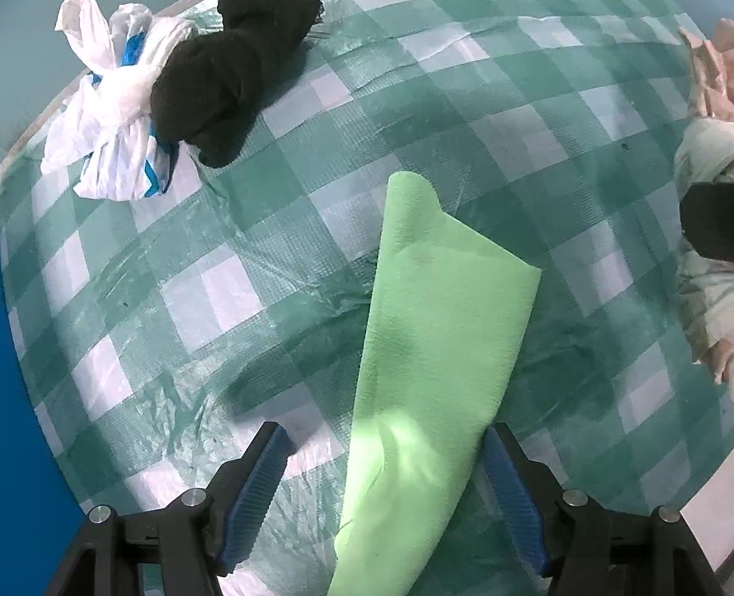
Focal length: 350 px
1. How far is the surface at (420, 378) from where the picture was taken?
0.112 m
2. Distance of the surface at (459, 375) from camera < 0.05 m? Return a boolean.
false
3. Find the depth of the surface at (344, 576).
0.104 m
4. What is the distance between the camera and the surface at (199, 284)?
0.121 m
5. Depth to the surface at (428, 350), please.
0.112 m
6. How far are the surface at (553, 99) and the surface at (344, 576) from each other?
0.223 m
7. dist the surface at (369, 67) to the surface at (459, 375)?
0.131 m
